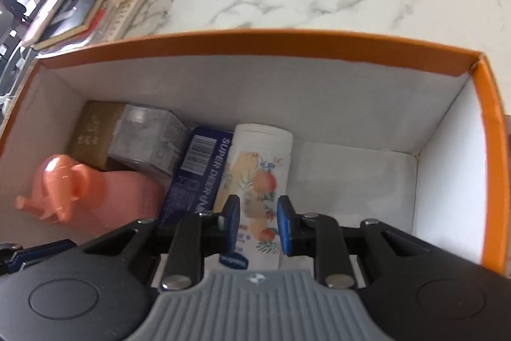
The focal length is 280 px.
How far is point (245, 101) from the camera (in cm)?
16.4
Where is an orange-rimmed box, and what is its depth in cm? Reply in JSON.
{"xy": [264, 42], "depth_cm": 11.4}
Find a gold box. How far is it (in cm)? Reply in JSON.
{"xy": [92, 131], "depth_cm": 20.3}
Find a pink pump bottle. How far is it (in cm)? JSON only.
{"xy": [116, 198], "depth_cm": 16.3}
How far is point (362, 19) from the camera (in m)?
0.245
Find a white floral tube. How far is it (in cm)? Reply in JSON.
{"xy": [260, 161], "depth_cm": 17.8}
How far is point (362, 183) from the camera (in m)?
0.181
